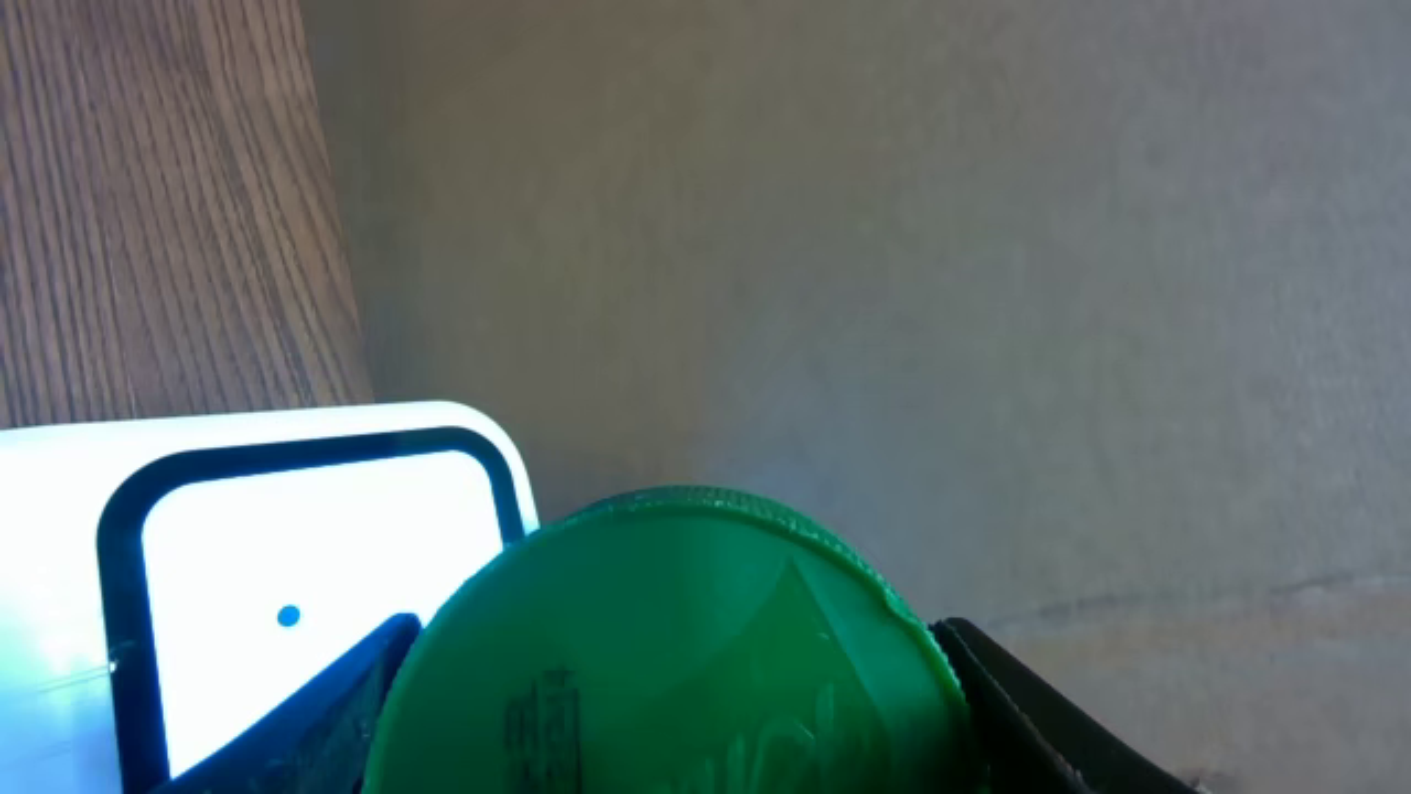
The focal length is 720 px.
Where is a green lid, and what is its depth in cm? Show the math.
Pixel: (677, 649)
Edge pixels: (419, 640), (931, 640)
Size in the image = 931 - 419 = 512 px
Actual size: about 5.3 cm
Distance = focal length * actual size / size in the image = 720 * 5.3 / 512 = 7.5 cm
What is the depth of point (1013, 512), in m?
0.19
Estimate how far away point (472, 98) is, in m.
0.28
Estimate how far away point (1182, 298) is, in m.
0.18
